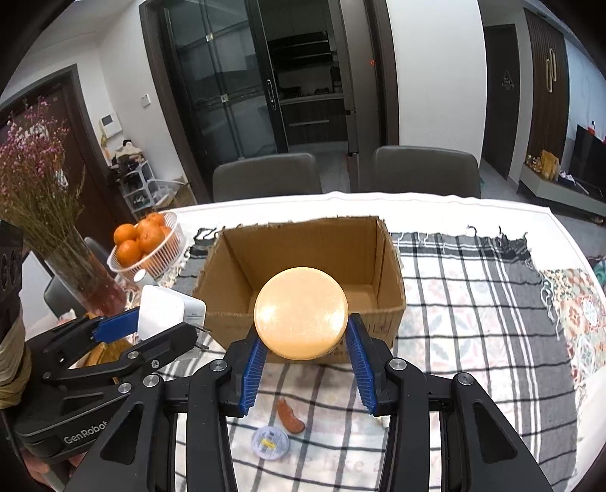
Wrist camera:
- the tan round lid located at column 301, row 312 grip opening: 1.5 inches
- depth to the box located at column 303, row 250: 13.9 inches
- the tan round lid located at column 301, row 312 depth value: 3.7 inches
